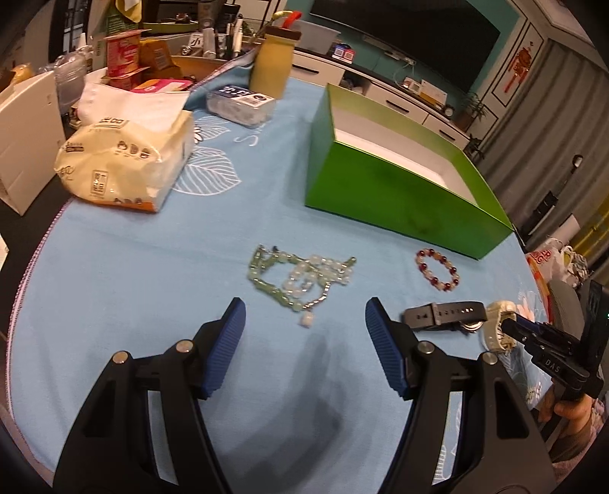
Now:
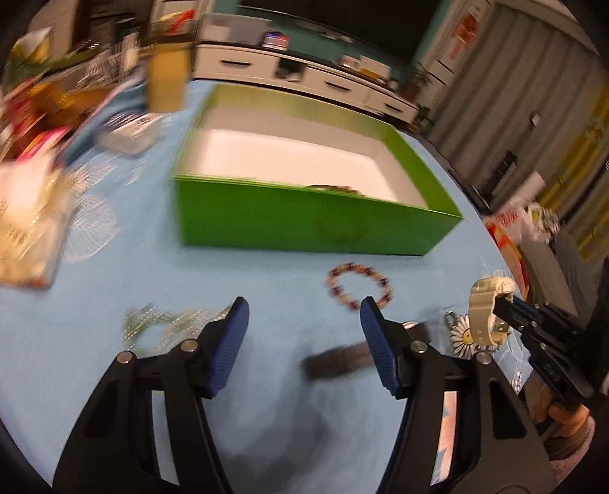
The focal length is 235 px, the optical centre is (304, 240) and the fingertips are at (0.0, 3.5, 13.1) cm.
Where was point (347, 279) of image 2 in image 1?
[429, 261]
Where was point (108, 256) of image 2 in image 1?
[232, 199]
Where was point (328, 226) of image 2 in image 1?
[414, 217]
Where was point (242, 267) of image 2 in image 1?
[355, 233]
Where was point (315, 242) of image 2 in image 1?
[405, 227]
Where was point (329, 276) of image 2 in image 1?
[417, 255]
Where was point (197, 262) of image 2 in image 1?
[318, 221]
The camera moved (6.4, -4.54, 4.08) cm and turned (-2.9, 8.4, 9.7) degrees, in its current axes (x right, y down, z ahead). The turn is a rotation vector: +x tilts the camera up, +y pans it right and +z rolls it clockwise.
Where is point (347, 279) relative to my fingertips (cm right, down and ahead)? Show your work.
Match in image 1: (429, 261)
Lens distortion: large, but it has little effect on this depth
Corrected for the turn = (429, 261) rotated by (2.9, -8.4, -9.7) degrees = (388, 231)
Parallax in y = 231 - 279 = -48 px
Pixels from centre = 231 - 240 = -9 px
Depth = (focal length · move down - pixels from centre · move ahead) / parallax = (235 · (-4.54) - (-9) · 4.08) / (-48) = (-1066.9 - (-36.72)) / (-48) = -1030.18 / (-48) = 21.5 cm
Right of the camera = (x - centre x) · depth / focal length = (347 - 304) · 21.5 / 235 = 3.9 cm
Down from the camera = (y - centre y) · depth / focal length = (279 - 240) · 21.5 / 235 = 3.6 cm
From the fingertips = (right, down, depth) - fingertips = (3.9, 3.6, 21.5) - (0.0, 3.5, 13.1) = (3.9, 0.1, 8.4) cm
Between the fingers? no
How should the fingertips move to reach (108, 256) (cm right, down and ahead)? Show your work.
Match in image 1: (232, 199)
Lens distortion: too large to triangulate
Estimated depth ≈ 14.2 cm
Right of the camera ≈ -16.1 cm
Down from the camera ≈ 1.3 cm
From the fingertips = (right, down, depth) - fingertips = (-16.1, 1.3, 14.2) - (0.0, 3.5, 13.1) = (-16.1, -2.2, 1.1) cm
Between the fingers? no
